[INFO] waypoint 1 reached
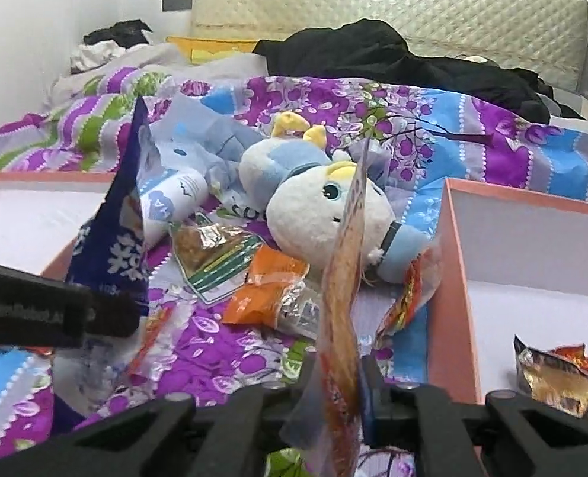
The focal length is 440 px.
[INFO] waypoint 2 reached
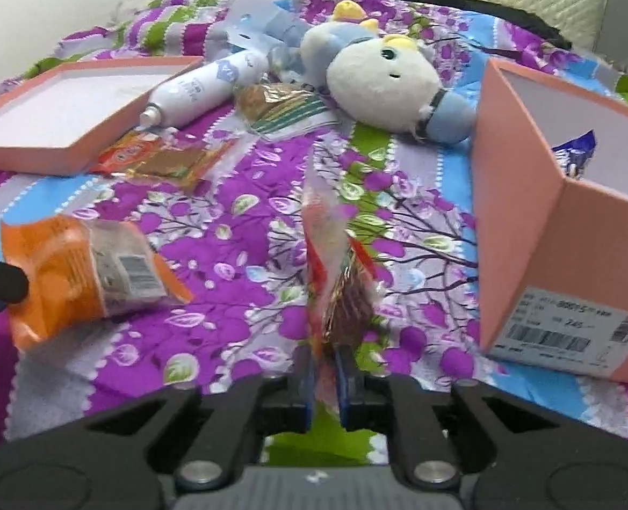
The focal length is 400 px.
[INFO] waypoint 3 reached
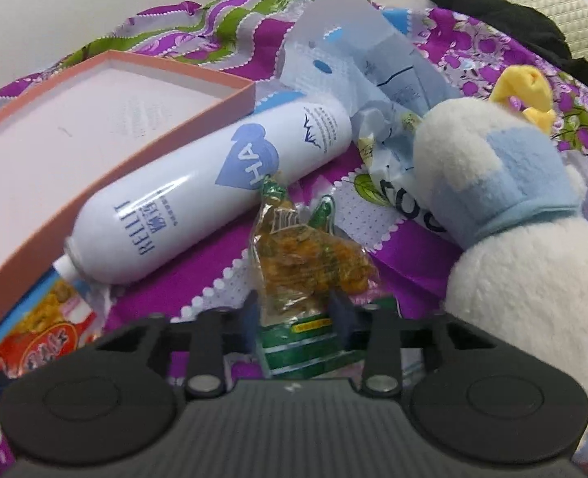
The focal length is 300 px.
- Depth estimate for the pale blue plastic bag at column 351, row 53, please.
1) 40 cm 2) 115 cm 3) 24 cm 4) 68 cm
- 3) 24 cm
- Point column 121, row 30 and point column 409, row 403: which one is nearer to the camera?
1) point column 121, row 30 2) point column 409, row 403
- 2) point column 409, row 403
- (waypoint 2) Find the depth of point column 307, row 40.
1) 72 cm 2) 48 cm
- 2) 48 cm
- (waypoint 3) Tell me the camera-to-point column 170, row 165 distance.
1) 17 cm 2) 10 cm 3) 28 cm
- 1) 17 cm
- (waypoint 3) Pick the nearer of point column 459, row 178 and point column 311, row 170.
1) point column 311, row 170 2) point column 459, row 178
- 2) point column 459, row 178
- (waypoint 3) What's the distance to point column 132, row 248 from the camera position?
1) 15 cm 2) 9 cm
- 1) 15 cm
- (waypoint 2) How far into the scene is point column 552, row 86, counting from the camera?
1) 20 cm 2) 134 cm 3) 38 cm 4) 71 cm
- 3) 38 cm
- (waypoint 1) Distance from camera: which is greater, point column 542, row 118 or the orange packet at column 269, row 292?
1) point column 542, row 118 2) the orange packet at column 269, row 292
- 1) point column 542, row 118
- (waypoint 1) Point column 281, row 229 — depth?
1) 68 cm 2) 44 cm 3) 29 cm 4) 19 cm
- 2) 44 cm
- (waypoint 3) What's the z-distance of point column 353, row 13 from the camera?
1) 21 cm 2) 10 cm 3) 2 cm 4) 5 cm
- 1) 21 cm
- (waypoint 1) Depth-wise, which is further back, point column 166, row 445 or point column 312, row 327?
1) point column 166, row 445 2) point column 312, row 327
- 2) point column 312, row 327
